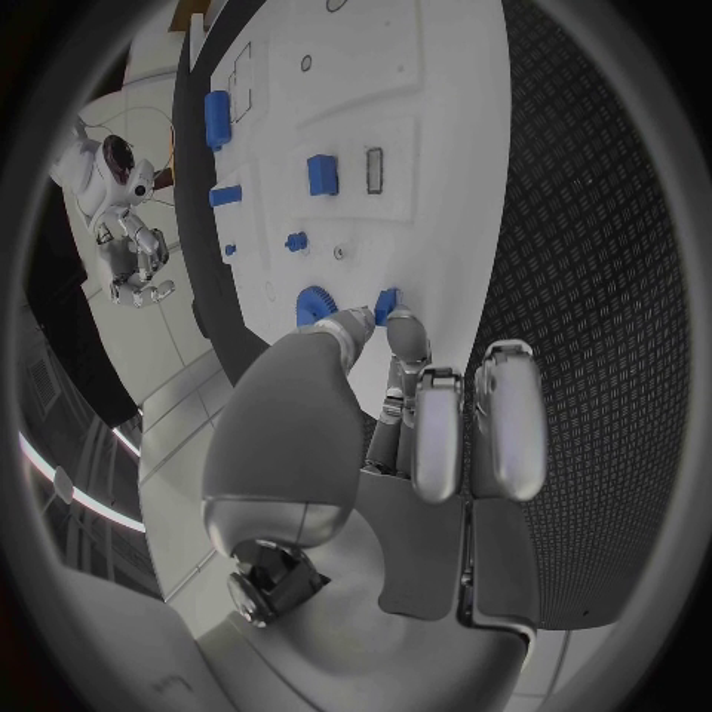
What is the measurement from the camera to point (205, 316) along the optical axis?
76.2cm

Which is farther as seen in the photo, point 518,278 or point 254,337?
point 254,337

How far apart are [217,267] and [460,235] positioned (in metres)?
0.50

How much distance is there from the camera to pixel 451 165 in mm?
85

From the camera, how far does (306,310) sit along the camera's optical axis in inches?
7.35

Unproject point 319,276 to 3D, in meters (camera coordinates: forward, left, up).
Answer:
(0.184, 0.038, 0.063)

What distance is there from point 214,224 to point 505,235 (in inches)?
18.64

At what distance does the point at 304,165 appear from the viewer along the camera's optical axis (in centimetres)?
13.0

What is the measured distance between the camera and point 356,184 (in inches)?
4.54

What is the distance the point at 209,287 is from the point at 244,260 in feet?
1.28

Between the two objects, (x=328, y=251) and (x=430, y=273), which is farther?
(x=328, y=251)

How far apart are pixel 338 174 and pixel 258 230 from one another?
0.13 metres

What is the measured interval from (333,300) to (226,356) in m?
0.69

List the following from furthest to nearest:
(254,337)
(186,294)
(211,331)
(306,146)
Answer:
(186,294) → (211,331) → (254,337) → (306,146)

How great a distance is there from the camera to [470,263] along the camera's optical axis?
10.2 cm

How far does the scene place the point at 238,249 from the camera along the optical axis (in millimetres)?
243

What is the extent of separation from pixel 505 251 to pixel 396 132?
0.271ft

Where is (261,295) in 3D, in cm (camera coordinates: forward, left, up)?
(26.9, 14.2, 7.4)

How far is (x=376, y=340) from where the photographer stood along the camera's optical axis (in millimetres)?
172

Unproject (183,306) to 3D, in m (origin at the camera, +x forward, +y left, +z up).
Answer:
(1.269, 1.442, 0.347)

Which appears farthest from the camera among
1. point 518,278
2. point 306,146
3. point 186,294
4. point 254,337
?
point 186,294

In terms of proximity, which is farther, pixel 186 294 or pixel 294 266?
pixel 186 294

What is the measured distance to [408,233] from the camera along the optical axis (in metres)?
0.12
